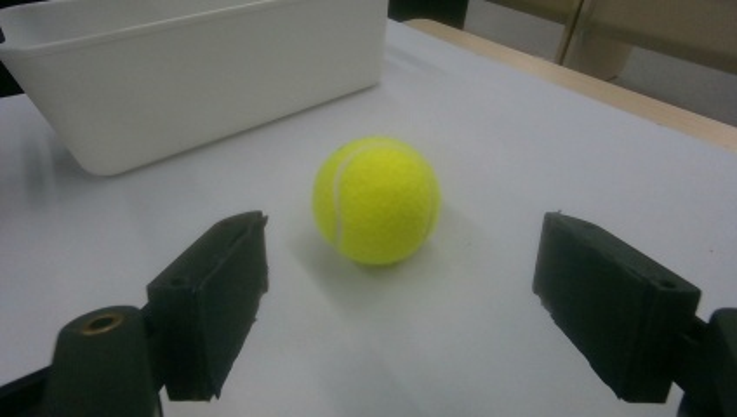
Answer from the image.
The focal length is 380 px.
From the lens, the bin is about 26 centimetres away.
The ball near (376, 200) and the bin near (200, 79) are 18 centimetres apart.
From the image, the width of the ball is estimated at 6 centimetres.
